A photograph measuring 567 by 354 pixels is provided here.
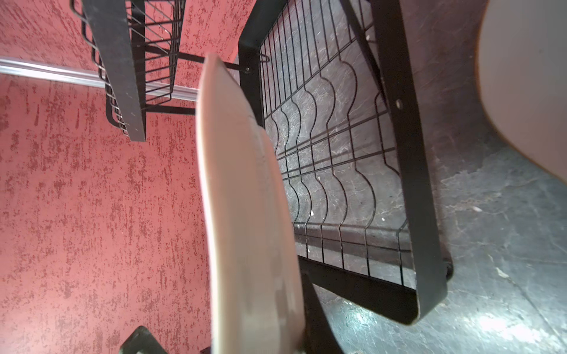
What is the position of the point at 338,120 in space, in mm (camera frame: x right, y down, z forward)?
(74, -61, 254)

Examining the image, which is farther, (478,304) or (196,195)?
(196,195)

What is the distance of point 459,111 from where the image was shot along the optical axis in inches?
6.56

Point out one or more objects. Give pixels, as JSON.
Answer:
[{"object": "plate", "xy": [245, 214]}]

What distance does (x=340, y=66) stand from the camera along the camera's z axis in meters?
0.247

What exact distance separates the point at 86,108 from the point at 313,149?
78.2 cm

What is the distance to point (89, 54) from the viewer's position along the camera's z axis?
1.930 ft

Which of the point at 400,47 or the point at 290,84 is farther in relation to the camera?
the point at 290,84

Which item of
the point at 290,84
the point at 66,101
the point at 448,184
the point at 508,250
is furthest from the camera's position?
the point at 66,101

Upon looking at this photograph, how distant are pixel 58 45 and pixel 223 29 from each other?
449 mm

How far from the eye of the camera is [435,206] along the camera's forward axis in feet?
0.602

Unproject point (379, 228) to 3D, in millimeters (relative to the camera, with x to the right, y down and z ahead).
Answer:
(115, 61, 231)

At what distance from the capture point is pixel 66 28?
0.503m

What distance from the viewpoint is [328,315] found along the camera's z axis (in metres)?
0.308

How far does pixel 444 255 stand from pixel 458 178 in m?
0.066

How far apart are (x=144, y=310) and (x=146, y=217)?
271 mm

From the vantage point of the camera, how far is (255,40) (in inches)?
16.07

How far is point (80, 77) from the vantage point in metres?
0.636
